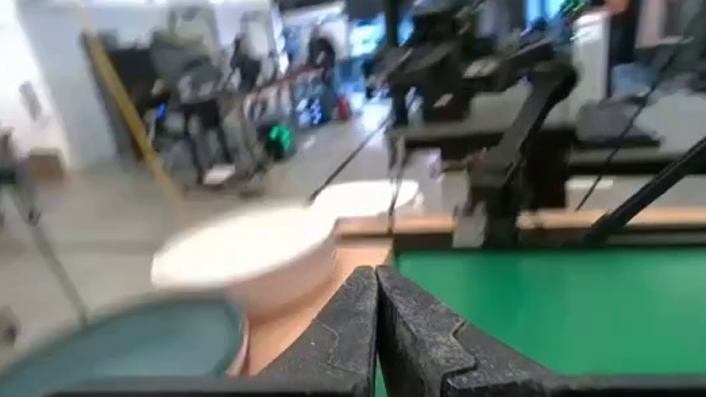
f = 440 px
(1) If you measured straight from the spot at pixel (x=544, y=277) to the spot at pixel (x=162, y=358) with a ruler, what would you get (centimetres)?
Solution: Roughly 55.4 centimetres.
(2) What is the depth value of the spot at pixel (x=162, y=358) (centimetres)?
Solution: Roughly 32.6 centimetres.
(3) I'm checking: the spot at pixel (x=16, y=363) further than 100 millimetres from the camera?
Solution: Yes.
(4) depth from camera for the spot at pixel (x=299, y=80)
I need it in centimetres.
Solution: Roughly 551.7 centimetres.
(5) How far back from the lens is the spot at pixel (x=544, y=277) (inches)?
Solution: Roughly 26.3 inches.
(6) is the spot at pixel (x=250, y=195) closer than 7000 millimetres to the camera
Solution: Yes.
